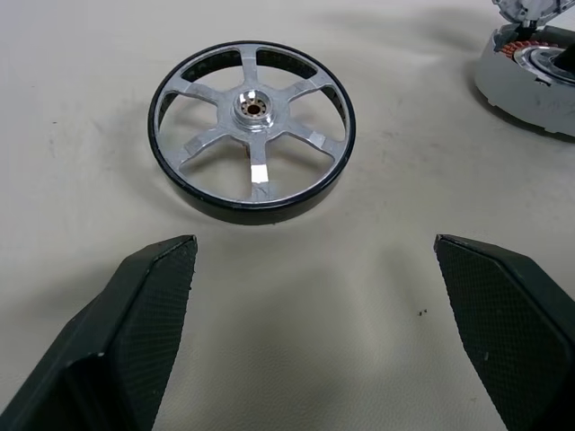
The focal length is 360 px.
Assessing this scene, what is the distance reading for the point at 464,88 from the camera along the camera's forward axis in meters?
0.22

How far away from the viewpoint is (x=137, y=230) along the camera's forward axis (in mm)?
133

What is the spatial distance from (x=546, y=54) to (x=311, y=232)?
0.19 m

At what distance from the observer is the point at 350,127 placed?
0.15m

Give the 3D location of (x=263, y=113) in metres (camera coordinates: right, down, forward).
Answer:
(-0.010, -0.043, 0.144)

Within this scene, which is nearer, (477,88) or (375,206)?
(375,206)

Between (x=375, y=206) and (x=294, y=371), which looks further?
(x=375, y=206)

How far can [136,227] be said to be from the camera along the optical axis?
0.440ft

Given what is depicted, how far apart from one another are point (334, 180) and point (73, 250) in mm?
107

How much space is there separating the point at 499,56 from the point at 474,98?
2.6cm

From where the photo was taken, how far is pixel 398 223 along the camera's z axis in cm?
14.5

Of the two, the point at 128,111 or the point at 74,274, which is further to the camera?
the point at 128,111

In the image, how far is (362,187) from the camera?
15.6cm

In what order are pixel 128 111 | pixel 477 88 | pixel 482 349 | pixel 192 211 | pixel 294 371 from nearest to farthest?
pixel 482 349, pixel 294 371, pixel 192 211, pixel 128 111, pixel 477 88

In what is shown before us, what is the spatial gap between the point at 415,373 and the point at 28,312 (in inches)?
4.93

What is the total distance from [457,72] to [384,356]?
197 millimetres

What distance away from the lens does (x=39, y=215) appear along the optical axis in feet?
0.44

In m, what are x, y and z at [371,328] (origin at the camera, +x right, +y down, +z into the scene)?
(0.028, 0.037, 0.118)

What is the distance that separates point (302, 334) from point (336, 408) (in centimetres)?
2.4

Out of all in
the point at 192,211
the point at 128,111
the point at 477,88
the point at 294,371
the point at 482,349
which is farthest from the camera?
the point at 477,88

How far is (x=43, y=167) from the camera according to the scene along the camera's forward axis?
0.15 m

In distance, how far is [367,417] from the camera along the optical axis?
101 mm

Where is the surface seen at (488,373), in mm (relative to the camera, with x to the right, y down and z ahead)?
(43, 34, 75)
